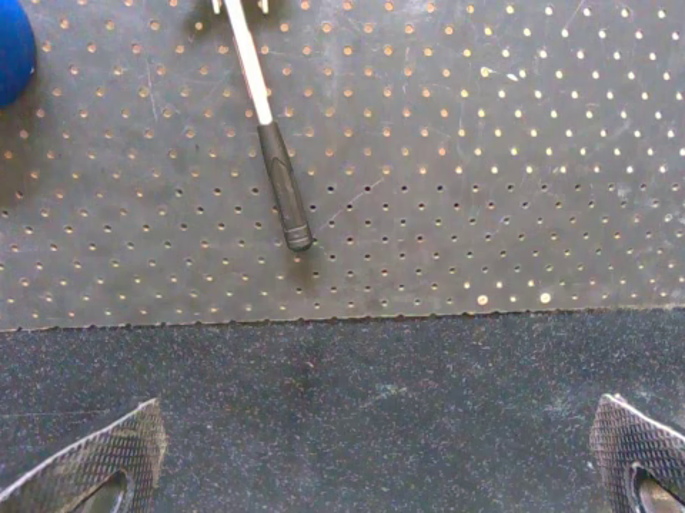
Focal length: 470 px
The range from the camera to the surface at (491, 87) is 29.8 cm.
How much farther the surface at (86, 284) is than the surface at (190, 483) from the camera: 10.0 cm.
Measured from the camera, the surface at (338, 392) is 30.2 cm away.
The camera sees the surface at (338, 398) at a depth of 29.7 cm.
